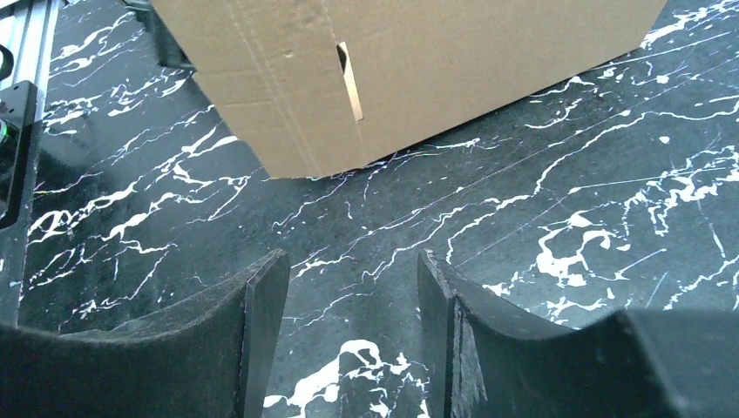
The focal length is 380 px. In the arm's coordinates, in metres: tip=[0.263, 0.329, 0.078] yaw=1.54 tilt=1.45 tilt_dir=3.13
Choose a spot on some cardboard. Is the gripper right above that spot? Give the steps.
Cardboard: at (447, 58)
Going straight down, the gripper lands at: (380, 308)
Offset right in the image ≈ 0.052 m
Offset up in the image ≈ 0.102 m
Image right, in the arm's axes = (cos(yaw), sin(yaw)) = (cos(1.54), sin(1.54)) = (0.031, 1.000)
Image up, in the arm's axes = (-sin(yaw), cos(yaw)) = (-1.000, 0.031)
Move = offset right × image right + offset up × image up = 0.052 × (0.031, 1.000) + 0.102 × (-1.000, 0.031) = (-0.100, 0.055) m
New position = tip + move = (0.263, 0.329) + (-0.100, 0.055) = (0.163, 0.384) m
Distance to move = √((-0.100)² + 0.055²) = 0.114 m
Lined up (within 0.02 m)? 0.114 ≥ 0.02, so no
